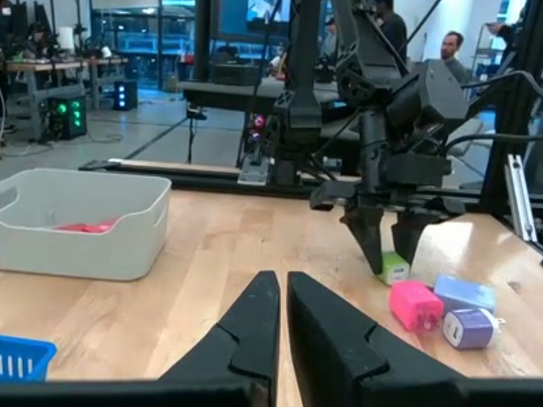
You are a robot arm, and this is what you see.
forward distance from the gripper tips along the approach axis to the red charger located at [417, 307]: 0.27 meters
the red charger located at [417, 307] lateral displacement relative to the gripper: 0.16 meters to the right
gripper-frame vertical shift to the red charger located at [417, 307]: 0.18 meters down
